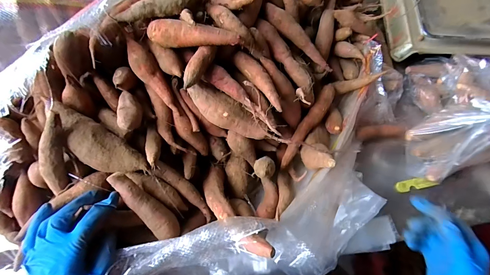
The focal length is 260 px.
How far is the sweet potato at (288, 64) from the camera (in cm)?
45.4
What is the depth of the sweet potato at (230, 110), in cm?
41.0
